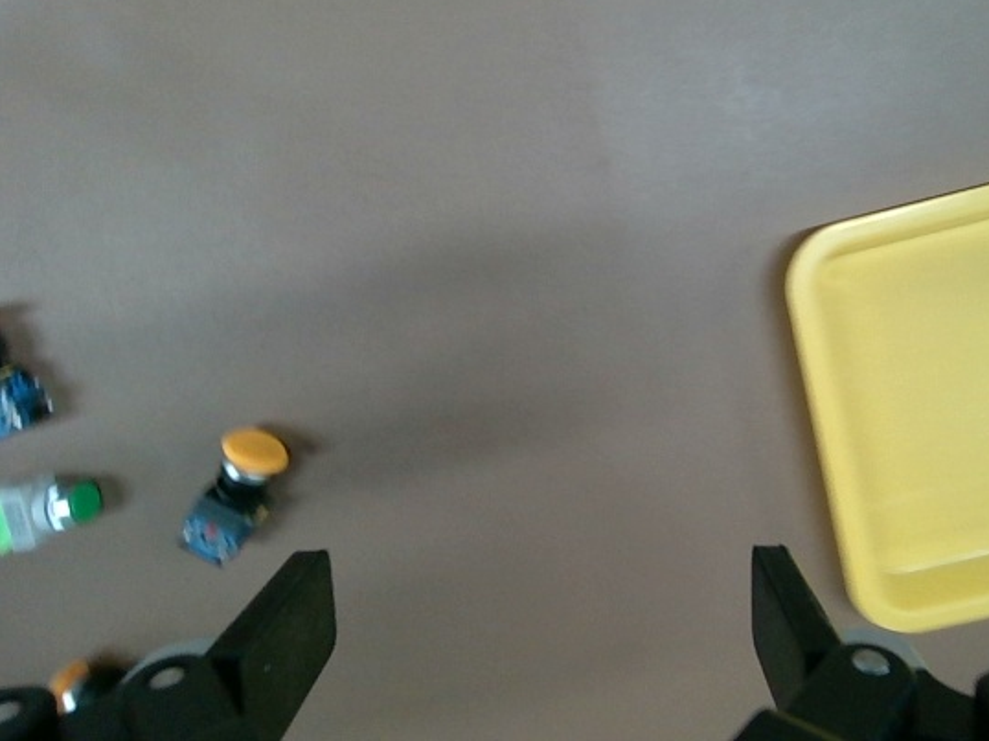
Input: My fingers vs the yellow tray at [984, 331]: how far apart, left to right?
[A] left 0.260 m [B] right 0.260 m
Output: B
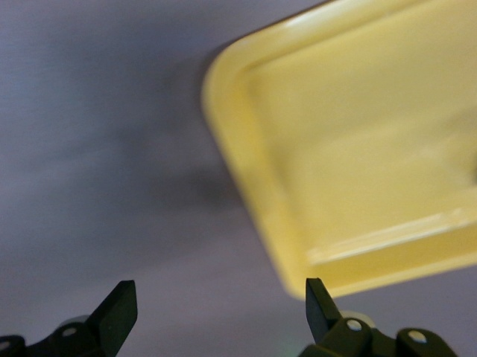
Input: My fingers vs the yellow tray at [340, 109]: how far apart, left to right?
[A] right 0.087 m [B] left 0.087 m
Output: A
